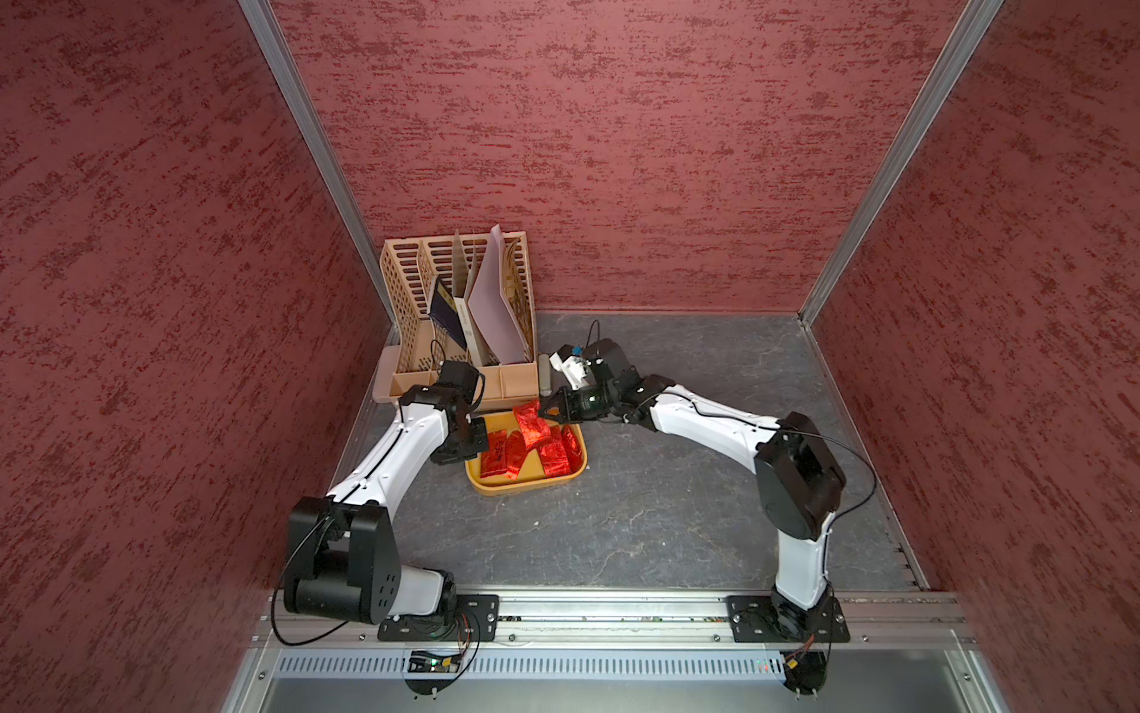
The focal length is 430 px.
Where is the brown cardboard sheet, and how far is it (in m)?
(458, 252), 1.019 m
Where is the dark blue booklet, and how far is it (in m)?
(443, 304), 0.973 m
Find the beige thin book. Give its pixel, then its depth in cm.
(474, 352), 95.4 cm
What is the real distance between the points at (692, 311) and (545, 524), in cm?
74.1
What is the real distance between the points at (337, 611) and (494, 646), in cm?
40.9
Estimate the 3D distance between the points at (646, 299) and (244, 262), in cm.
91.5
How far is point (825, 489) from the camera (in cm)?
51.8
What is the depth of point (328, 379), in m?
0.95
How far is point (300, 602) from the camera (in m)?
0.43
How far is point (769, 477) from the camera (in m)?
0.49
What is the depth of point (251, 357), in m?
0.73
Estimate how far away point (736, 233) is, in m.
1.07
